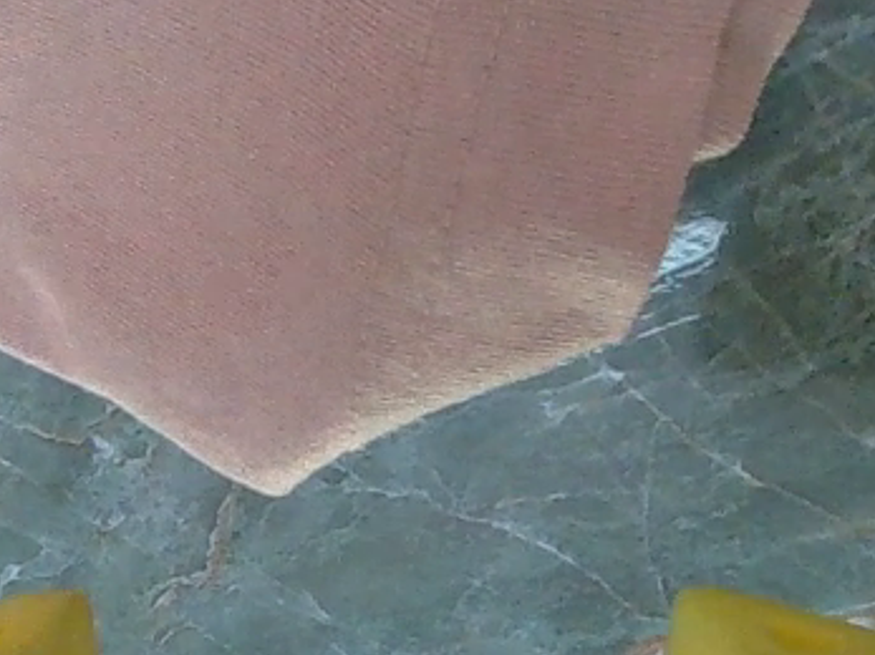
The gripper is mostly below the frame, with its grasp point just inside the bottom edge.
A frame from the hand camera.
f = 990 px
what in-plane offset gets the end effector aligned with the cloth at column 255, row 44 in the wrist cam view
(in centimeters)
1.3 to the left and 4.7 up

How far forward is the cloth at column 255, row 44, measured from the fingertips along where the gripper points in centimeters?
3.7

